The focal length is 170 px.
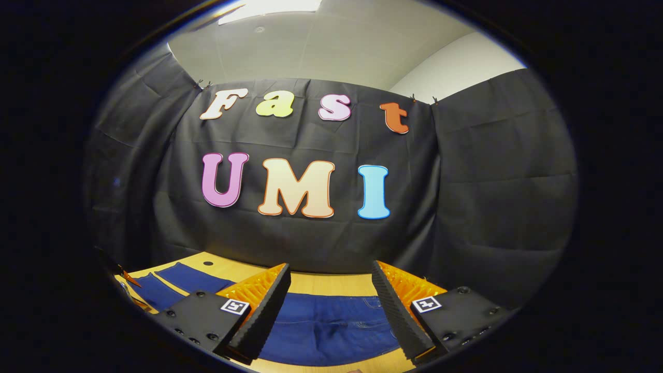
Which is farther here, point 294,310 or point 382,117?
point 382,117

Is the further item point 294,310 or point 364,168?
point 364,168

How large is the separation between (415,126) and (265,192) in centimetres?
95.3

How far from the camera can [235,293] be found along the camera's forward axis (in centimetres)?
7.7

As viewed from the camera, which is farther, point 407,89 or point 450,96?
point 407,89

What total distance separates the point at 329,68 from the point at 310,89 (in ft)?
3.672

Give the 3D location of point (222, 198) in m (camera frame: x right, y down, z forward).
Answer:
(-0.516, 0.041, 0.659)

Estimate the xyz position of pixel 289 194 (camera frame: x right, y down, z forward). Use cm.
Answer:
(-19.0, 1.8, 71.5)

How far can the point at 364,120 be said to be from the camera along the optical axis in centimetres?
80.5

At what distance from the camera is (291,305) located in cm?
41.0

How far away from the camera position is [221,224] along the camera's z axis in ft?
2.224

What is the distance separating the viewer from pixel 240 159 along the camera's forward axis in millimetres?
678

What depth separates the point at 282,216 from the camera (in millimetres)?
715

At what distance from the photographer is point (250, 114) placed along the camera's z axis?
699mm

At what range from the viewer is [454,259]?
0.699 meters

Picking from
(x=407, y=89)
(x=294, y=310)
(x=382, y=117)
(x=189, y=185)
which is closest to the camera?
(x=294, y=310)

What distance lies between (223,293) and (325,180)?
68.5cm

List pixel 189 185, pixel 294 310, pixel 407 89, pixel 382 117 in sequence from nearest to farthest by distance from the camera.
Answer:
pixel 294 310, pixel 189 185, pixel 382 117, pixel 407 89

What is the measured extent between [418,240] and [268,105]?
120.8 cm

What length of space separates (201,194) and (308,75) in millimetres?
1855

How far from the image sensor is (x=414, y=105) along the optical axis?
0.895 metres

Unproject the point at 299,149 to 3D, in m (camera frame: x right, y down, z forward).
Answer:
(-0.150, -0.212, 0.734)

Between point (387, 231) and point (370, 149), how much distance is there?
47.6 cm
